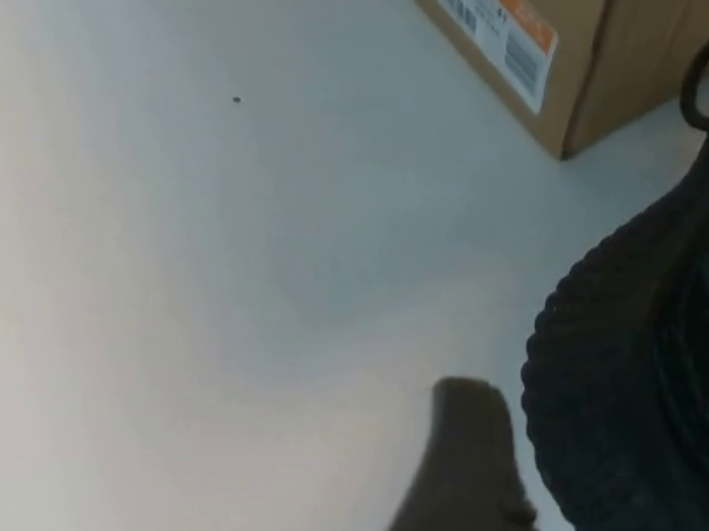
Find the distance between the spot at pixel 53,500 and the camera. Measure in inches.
Somewhere near 14.3 inches.
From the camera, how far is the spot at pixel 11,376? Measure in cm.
Close to 38.4 centimetres.
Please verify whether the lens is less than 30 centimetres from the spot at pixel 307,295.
no
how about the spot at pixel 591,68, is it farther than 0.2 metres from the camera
yes
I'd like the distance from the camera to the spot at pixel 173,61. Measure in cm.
Maybe 44.0 centimetres.
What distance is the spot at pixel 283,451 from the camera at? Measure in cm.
Somewhere near 36.9 centimetres.
